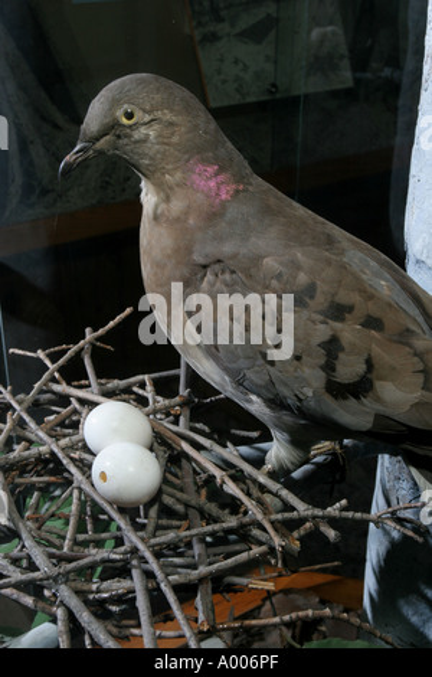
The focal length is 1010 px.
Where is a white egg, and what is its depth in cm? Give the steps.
Location: (127, 474)
Opposite edges: (92, 464), (159, 484)
Span in pixels = √((159 - 92)² + (484 - 464)²) = 70 px
Physical span ≈ 2.8 cm
Distance = focal length · physical span / span in pixels = 1010 · 2.8 / 70 = 40.4 cm
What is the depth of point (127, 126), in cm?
42.0
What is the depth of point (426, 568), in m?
0.517
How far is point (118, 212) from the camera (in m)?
0.550
